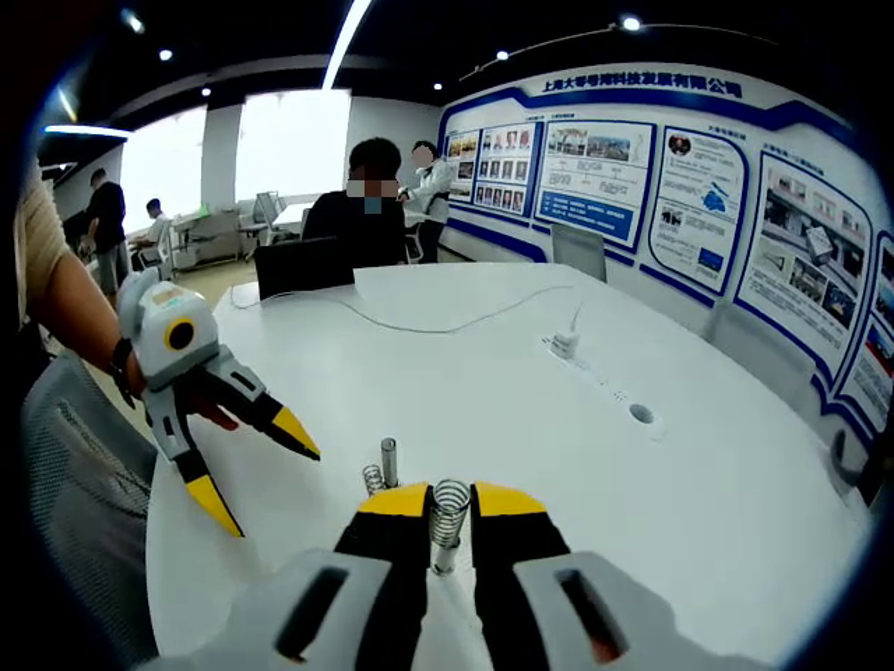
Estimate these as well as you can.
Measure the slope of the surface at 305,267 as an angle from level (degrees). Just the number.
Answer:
81
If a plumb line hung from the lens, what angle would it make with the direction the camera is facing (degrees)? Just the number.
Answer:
62
